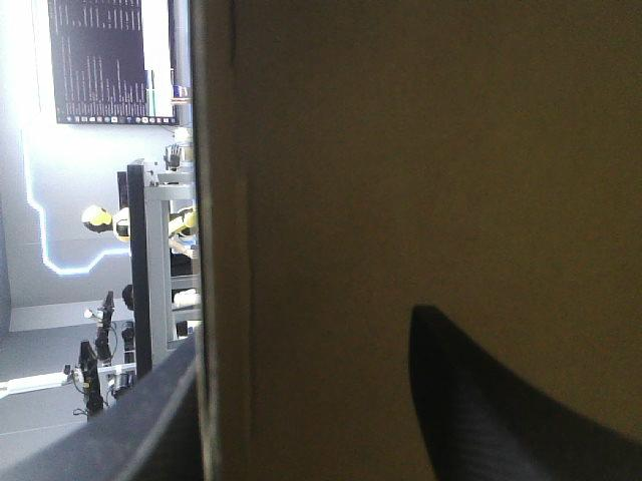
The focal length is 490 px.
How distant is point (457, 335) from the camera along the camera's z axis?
99 millimetres

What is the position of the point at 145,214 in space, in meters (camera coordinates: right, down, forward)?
(-0.191, -0.001, 0.556)

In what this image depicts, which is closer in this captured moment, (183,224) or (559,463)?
(559,463)

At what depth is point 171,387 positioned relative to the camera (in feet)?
0.275

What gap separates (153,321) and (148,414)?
1.779 ft

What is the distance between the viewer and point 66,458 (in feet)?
0.211

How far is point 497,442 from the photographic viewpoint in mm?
68

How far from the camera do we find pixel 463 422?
83mm

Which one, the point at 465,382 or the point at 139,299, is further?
the point at 139,299

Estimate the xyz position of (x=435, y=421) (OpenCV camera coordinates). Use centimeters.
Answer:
(2.4, 4.1, 10.0)

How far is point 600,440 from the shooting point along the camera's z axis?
0.215 feet

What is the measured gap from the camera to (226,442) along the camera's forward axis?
110mm

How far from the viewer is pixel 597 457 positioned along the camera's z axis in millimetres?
61

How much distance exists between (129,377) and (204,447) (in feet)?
2.129

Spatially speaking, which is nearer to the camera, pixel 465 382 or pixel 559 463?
pixel 559 463

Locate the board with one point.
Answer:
[401,150]

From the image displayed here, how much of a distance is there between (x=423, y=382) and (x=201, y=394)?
4.7 cm
